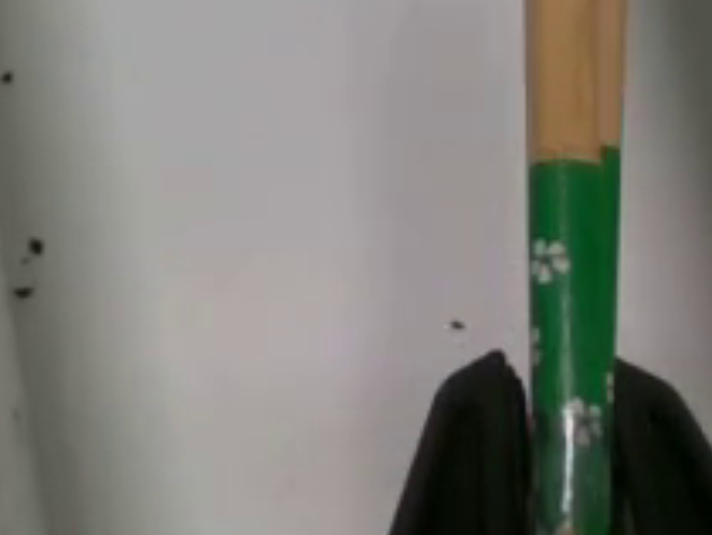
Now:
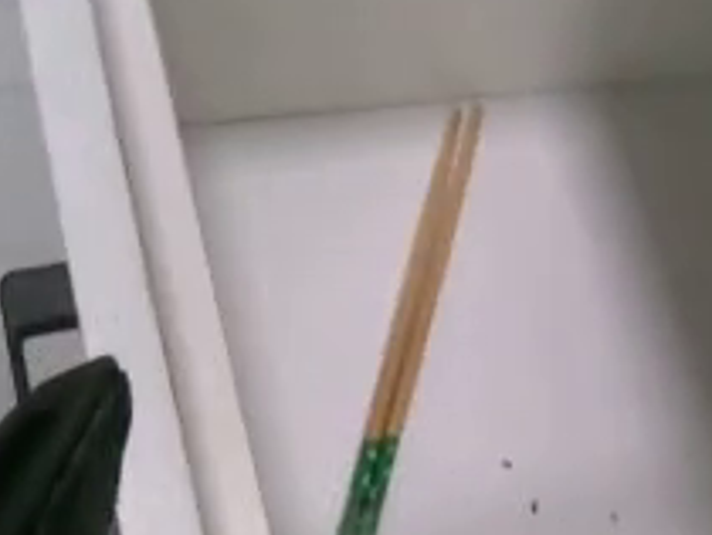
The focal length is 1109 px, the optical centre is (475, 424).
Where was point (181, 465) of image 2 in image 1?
out of view
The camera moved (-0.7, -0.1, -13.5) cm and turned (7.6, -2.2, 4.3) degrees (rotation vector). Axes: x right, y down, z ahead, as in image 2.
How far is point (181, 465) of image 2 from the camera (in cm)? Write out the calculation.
In image 1: out of view, so can't triangulate
Depth by eye ≈ 24.5 cm
